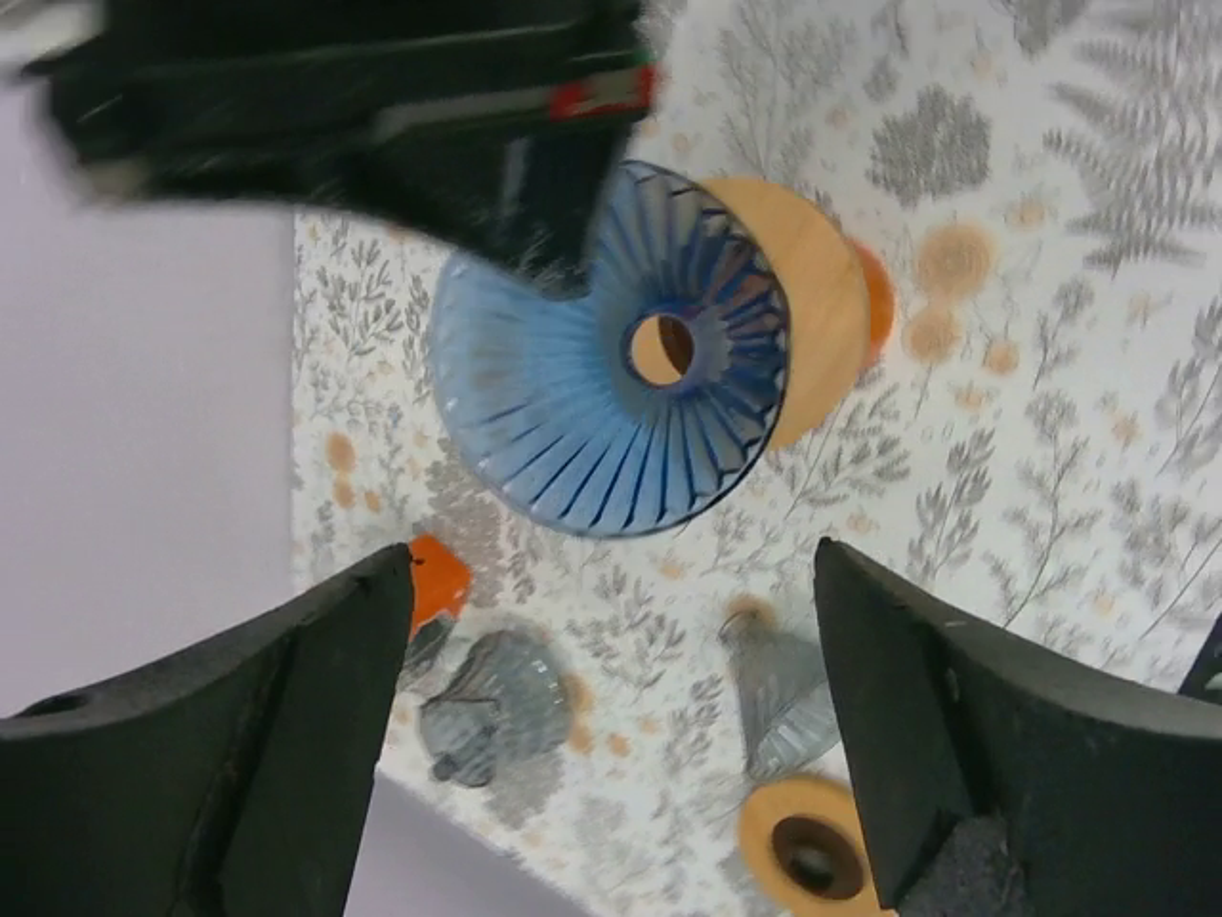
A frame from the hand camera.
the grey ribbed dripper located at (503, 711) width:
11.7 cm
